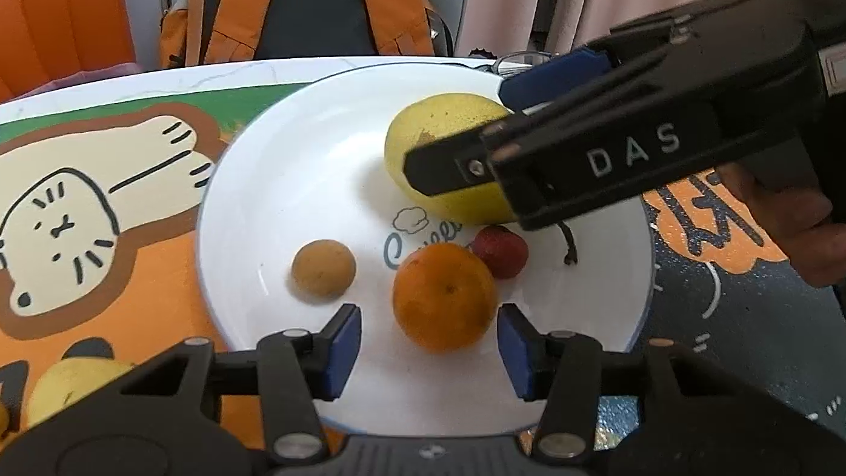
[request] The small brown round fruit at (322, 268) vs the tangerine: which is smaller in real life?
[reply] small brown round fruit
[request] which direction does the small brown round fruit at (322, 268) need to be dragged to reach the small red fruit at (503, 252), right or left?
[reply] right
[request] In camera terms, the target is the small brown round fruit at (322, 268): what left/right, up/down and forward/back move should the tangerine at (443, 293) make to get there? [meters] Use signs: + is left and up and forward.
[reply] 0.051, 0.006, 0.018
